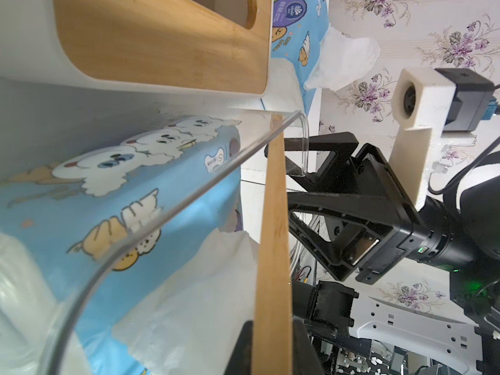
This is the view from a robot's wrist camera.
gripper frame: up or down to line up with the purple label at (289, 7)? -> up
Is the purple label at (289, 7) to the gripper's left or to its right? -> right
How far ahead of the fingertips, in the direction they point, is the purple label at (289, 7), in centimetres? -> approx. 30.4 centimetres
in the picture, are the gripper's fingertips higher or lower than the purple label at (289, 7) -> lower
